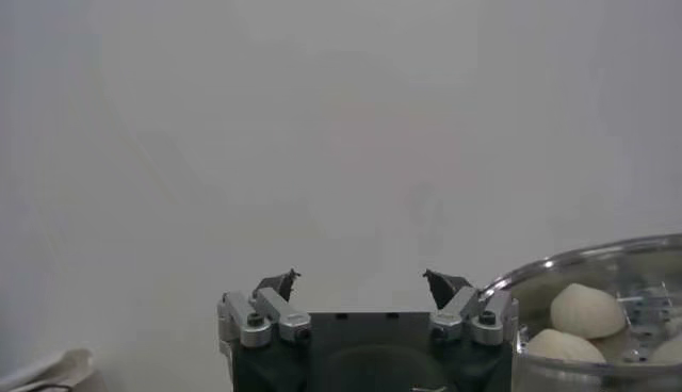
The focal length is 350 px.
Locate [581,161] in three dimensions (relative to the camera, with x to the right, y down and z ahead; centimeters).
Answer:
(44.5, -6.7, 64.8)

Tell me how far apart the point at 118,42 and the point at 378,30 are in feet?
1.568

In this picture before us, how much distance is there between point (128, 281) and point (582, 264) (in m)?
0.732

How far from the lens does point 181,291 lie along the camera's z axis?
64.0 centimetres

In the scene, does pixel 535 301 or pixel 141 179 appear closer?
pixel 535 301

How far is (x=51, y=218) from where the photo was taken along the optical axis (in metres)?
0.635

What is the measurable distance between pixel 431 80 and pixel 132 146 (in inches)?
22.12

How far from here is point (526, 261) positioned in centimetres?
65.1

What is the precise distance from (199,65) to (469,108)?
0.503 meters

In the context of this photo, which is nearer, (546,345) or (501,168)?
(546,345)

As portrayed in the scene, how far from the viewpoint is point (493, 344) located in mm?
152

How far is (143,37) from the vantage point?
0.637 metres

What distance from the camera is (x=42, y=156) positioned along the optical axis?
63.5 centimetres

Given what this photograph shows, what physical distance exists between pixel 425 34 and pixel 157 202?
0.583 metres

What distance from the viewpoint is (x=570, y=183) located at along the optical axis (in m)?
0.648

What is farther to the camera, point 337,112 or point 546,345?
point 337,112

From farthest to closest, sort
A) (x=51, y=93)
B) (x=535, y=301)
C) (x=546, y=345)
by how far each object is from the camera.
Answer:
1. (x=51, y=93)
2. (x=535, y=301)
3. (x=546, y=345)

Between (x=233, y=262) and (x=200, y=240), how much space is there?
73 millimetres

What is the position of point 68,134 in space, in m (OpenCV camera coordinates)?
(-0.502, -0.115, 0.636)

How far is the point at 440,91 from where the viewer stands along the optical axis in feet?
2.117

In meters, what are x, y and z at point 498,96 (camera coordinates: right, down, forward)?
(0.288, -0.187, 0.646)

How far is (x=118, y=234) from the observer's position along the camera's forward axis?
0.638m

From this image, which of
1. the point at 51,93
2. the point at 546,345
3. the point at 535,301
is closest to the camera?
the point at 546,345
